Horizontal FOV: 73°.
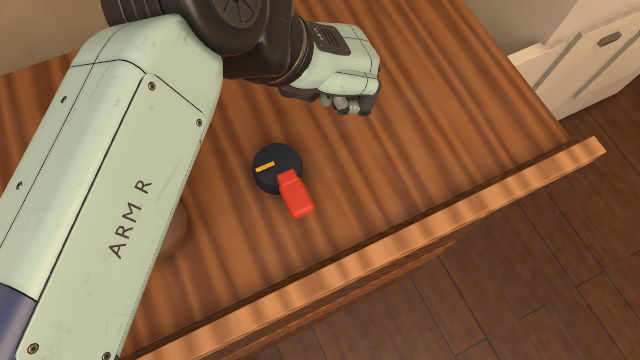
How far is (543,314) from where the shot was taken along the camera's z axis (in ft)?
4.996

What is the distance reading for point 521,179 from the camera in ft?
2.056

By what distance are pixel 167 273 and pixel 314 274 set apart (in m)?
0.205

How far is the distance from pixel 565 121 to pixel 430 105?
1.401 metres

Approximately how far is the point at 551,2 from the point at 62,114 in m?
1.041

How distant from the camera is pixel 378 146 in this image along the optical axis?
684 mm

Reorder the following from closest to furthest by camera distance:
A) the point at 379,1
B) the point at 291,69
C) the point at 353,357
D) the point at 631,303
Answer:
the point at 291,69
the point at 379,1
the point at 353,357
the point at 631,303

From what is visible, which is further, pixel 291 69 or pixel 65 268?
pixel 291 69

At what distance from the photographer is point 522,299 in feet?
5.052

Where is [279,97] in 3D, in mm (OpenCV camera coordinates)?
(-66, -135, 712)

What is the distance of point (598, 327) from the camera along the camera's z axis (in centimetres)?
151.3

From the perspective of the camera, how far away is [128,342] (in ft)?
1.847

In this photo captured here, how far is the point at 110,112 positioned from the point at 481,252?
159.0cm

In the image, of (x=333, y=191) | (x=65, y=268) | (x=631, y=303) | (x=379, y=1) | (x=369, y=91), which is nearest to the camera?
(x=65, y=268)

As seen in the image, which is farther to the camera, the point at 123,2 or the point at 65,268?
the point at 123,2

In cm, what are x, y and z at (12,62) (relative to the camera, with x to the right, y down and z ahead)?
(-71.3, -27.3, 101.2)

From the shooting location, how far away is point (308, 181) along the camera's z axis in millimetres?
657

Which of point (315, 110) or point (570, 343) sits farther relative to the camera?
point (570, 343)

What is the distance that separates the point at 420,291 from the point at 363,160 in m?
1.005

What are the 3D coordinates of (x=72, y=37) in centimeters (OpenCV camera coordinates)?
(-58.3, -33.6, 102.7)

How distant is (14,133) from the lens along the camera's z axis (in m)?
0.670

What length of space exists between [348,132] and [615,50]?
1.042 metres

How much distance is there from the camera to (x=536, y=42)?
1040mm
